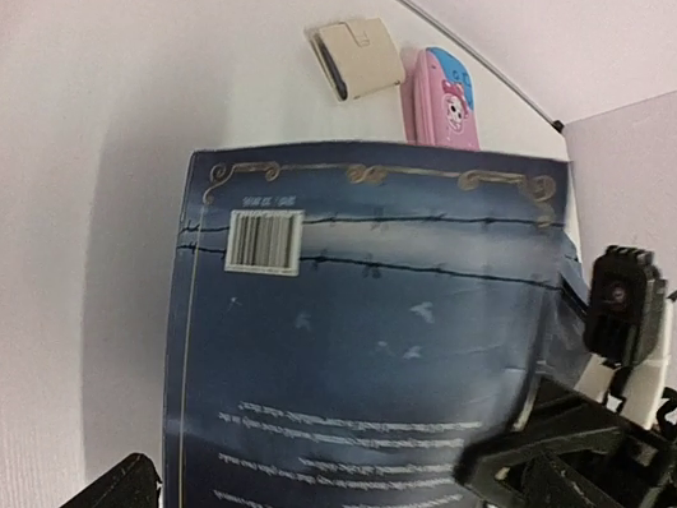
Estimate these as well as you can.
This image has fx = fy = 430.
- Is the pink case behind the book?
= Yes, the pink case lies just beyond the book's edge.
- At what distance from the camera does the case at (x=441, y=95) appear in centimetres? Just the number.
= 44.9
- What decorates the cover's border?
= Gold scrollwork
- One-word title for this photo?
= Book
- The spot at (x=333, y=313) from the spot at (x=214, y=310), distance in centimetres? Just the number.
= 4.4
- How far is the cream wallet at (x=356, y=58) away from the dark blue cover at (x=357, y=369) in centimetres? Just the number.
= 35.1
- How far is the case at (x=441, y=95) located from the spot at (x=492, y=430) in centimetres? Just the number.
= 39.4
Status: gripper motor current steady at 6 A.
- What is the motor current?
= 6 A
